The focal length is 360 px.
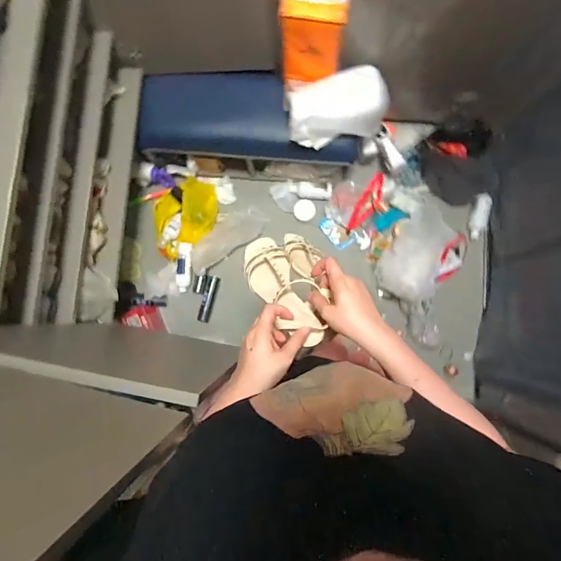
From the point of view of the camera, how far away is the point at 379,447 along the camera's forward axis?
0.30m

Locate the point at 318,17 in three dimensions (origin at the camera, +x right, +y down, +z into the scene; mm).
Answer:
(102, -704, 971)

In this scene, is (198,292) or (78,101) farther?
(198,292)

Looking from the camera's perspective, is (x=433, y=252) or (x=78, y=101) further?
(x=433, y=252)

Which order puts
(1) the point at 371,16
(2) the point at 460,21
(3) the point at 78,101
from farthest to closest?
(1) the point at 371,16 → (2) the point at 460,21 → (3) the point at 78,101

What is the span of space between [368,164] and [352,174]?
8.0 centimetres

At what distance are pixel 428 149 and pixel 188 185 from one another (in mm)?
916

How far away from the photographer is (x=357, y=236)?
4.852 feet

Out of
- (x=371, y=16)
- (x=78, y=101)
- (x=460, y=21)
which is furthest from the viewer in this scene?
(x=371, y=16)

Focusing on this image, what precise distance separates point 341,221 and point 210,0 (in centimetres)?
87.0

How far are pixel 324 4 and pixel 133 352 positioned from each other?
1107 mm

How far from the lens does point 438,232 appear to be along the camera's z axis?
1.36 meters

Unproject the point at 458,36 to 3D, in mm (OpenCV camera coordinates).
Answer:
(614, -840, 1251)

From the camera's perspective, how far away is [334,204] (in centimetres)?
147.1

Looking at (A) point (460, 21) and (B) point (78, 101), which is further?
(A) point (460, 21)

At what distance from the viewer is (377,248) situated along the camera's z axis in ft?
4.71

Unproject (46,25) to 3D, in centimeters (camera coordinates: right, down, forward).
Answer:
(-52.9, -57.6, 82.1)

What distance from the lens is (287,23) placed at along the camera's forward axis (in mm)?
991

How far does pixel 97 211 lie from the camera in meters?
1.14

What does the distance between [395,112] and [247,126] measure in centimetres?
67.5

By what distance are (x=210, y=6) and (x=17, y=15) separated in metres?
0.64

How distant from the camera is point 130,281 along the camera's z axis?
1.47 m

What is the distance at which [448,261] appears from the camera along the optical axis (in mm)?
1388
